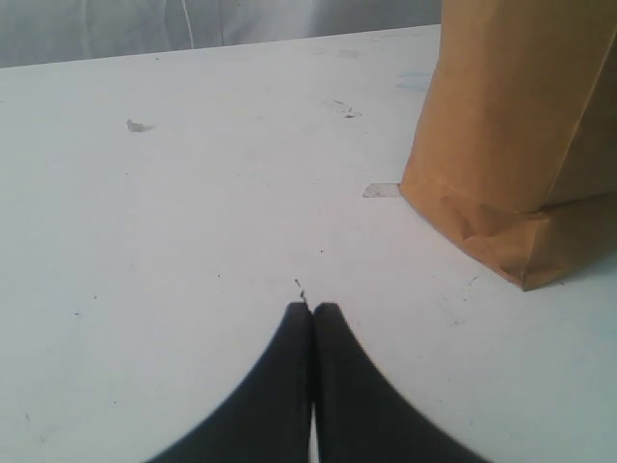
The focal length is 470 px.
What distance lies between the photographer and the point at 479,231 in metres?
0.329

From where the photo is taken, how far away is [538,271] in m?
0.322

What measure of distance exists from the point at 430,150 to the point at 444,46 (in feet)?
0.250

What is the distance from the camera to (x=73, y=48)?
2.320 ft

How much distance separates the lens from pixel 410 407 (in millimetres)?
73

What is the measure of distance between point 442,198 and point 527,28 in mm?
129

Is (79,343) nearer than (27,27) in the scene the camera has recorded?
Yes

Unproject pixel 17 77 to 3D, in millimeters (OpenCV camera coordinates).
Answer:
(-363, -166, 602)

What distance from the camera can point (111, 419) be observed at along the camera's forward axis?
25.1 centimetres

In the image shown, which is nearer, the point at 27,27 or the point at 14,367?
the point at 14,367

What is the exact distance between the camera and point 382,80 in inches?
23.94

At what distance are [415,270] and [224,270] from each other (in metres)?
0.136

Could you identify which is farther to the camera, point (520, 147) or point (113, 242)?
point (113, 242)

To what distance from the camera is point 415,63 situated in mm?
654

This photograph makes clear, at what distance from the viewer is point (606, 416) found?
0.255 meters

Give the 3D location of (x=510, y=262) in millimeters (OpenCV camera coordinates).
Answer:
(138, 36, 324)

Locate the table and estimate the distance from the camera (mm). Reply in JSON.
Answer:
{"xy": [174, 211], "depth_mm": 390}

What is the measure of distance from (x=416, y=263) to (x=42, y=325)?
0.822 ft
